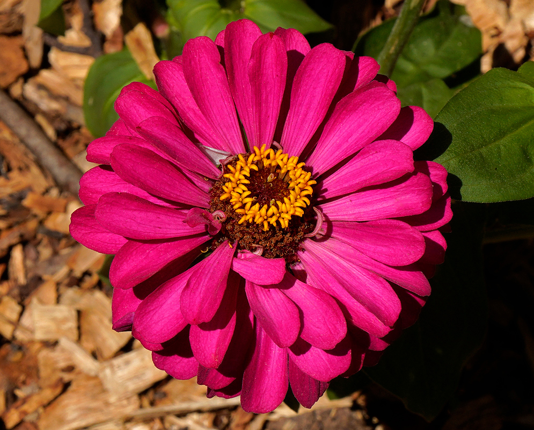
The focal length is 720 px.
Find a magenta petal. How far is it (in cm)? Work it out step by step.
Pixel: (239, 69)
Opposite edges: (238, 20), (251, 146)
Size in pixels = √((251 − 238)² + (146 − 20)²) = 127 px
Actual size ≈ 2.7 cm
Distance from the camera = focal length × actual size / size in pixels = 720 × 2.7 / 127 = 15.3 cm
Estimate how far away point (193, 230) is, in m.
0.152
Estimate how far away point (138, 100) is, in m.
0.152
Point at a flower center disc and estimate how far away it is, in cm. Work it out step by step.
Pixel: (265, 202)
Opposite edges: (249, 152), (289, 261)
Size in pixels = √((289 − 249)² + (261 − 152)²) = 116 px
Actual size ≈ 2.6 cm
Distance from the camera = focal length × actual size / size in pixels = 720 × 2.6 / 116 = 16.1 cm
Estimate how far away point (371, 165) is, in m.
0.148
